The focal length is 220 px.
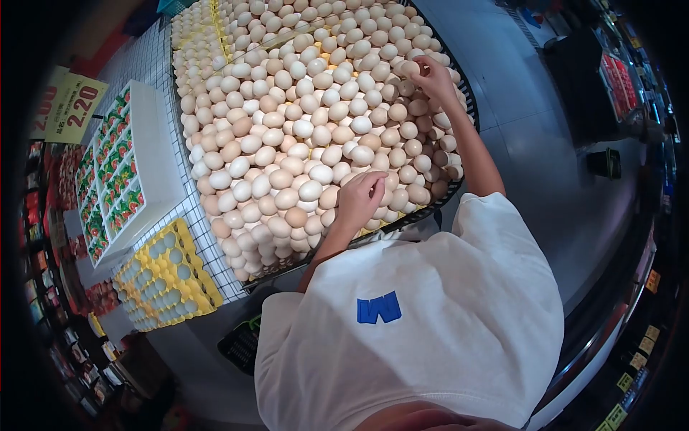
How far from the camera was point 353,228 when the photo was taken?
0.400m

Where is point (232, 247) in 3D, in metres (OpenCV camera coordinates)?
(-0.278, 0.062, 0.444)

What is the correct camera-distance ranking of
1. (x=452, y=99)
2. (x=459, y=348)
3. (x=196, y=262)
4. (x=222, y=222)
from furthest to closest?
(x=196, y=262) → (x=222, y=222) → (x=452, y=99) → (x=459, y=348)

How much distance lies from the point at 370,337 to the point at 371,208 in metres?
0.239

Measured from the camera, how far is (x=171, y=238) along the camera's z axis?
0.439 metres

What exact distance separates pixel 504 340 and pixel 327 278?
0.830ft

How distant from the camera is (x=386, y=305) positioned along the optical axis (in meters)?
0.254

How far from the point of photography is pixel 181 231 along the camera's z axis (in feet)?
1.637

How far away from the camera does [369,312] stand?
0.250 metres

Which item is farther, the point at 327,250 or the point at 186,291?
the point at 186,291

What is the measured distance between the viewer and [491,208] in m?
0.300

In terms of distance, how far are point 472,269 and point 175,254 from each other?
2.186ft

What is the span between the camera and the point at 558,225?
6.251 feet

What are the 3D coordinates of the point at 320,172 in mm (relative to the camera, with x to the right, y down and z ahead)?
(-73, -102, 457)

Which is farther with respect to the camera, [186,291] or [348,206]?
[186,291]

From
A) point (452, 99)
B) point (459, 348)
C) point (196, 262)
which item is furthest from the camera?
point (196, 262)

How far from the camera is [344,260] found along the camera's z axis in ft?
1.159

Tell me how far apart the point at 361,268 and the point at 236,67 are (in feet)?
1.772

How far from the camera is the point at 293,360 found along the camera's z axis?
217 mm

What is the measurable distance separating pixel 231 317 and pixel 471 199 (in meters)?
1.925

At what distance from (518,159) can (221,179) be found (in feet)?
6.430

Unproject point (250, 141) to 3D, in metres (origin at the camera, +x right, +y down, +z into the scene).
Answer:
(-0.229, -0.171, 0.419)
